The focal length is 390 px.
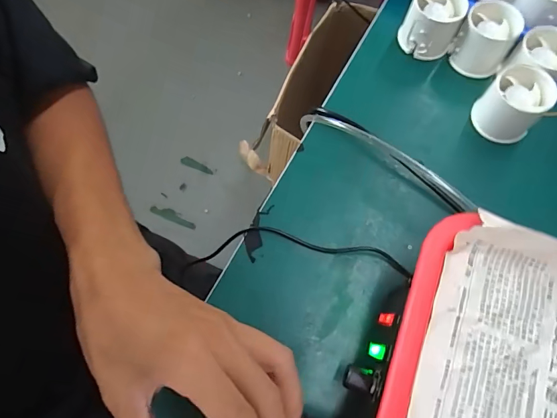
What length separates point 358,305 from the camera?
31.7 cm

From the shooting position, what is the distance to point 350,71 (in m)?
0.411

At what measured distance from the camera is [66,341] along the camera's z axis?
40.0 centimetres

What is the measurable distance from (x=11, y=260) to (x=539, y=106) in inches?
20.48

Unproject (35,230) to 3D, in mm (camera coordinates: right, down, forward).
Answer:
(-242, 21, 404)

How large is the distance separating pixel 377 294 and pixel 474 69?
258 mm

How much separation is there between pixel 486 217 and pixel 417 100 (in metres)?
0.190

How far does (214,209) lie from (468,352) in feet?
3.097

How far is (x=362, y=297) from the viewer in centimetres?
31.9

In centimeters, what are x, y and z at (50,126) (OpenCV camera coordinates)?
(-17.1, -6.3, 30.0)

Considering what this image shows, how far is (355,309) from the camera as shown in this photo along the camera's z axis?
31.6 cm

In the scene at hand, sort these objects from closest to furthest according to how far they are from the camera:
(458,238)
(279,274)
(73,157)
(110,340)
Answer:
(110,340)
(458,238)
(73,157)
(279,274)

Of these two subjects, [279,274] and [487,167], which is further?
[487,167]

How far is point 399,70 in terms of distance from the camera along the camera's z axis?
15.74 inches

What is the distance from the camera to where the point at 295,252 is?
335 mm

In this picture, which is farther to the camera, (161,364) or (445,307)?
(445,307)

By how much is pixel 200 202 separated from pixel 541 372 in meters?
0.990

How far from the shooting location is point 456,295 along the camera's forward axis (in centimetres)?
23.4

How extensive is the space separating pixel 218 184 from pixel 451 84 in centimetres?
83.6

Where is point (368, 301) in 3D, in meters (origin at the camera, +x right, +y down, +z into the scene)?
(0.075, 0.076, 0.318)

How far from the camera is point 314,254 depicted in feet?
1.097

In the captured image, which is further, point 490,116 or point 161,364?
point 490,116

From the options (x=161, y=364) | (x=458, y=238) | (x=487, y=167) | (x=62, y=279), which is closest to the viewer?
(x=161, y=364)
